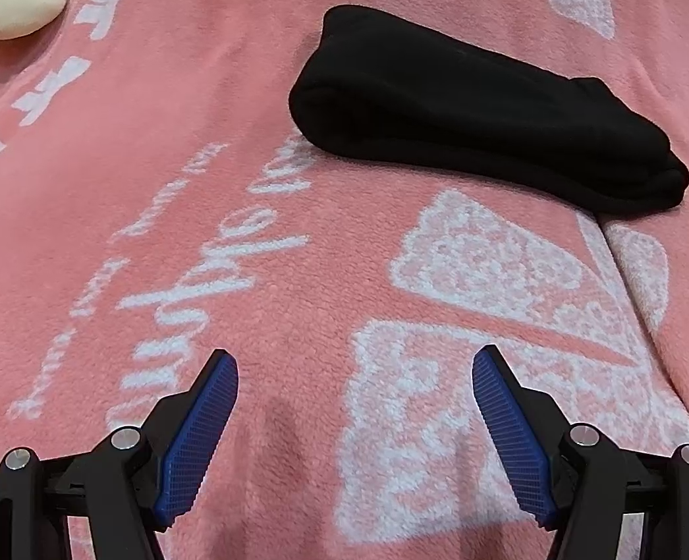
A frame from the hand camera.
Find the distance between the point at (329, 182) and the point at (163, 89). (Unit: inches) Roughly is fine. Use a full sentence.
A straight line from the point at (329, 182) to the point at (163, 89) would be 9 in long.

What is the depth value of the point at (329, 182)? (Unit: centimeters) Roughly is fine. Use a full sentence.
Relative to the camera, the point at (329, 182) sits at a depth of 23 cm.

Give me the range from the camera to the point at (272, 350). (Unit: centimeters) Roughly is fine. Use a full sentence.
Measured from the camera, the point at (272, 350) is 16 cm away.

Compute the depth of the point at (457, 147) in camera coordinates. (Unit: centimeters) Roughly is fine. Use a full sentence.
Looking through the camera, the point at (457, 147) is about 23 cm away.

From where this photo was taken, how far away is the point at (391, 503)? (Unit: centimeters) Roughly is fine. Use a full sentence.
In camera coordinates, the point at (391, 503) has a depth of 12 cm.

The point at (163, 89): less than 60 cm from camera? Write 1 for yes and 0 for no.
1

